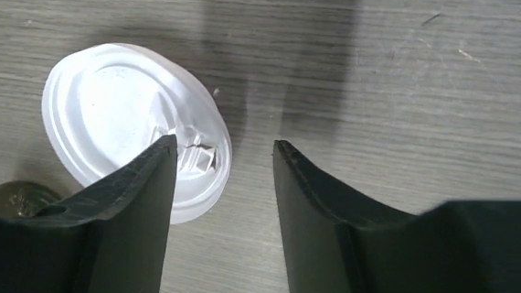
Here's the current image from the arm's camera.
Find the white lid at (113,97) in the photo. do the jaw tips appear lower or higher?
In the photo, the jaw tips appear lower than the white lid at (113,97).
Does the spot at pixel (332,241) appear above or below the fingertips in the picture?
The spot at pixel (332,241) appears below the fingertips in the picture.
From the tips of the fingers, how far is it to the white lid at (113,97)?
The white lid at (113,97) is 0.059 m away.
